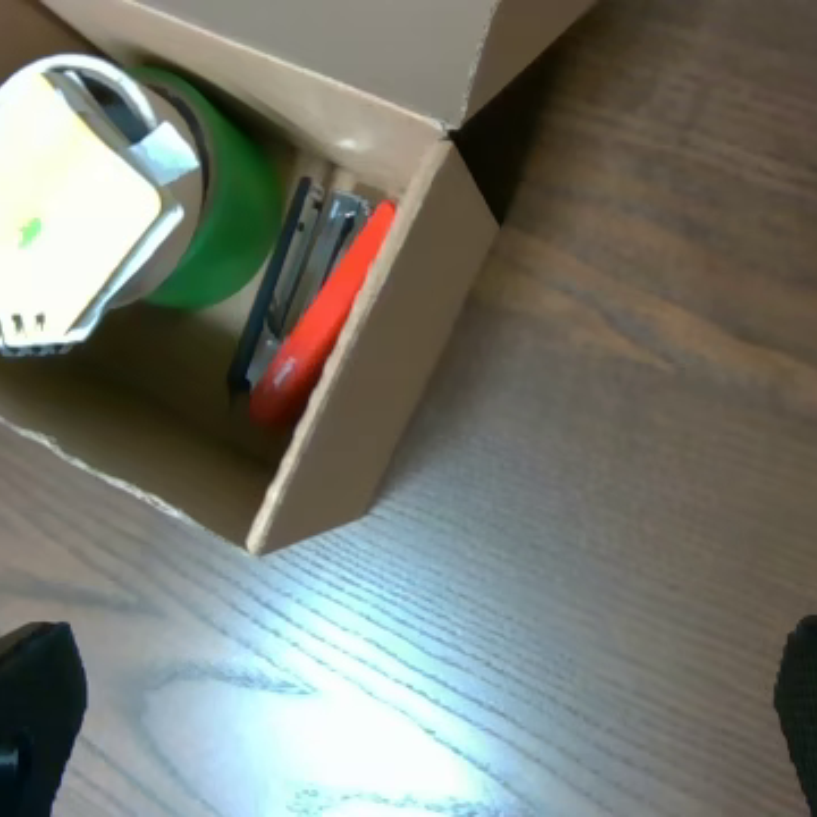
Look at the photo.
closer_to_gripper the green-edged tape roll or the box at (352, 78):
The box.
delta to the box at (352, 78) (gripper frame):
Left: 21 mm, up: 69 mm, forward: 156 mm.
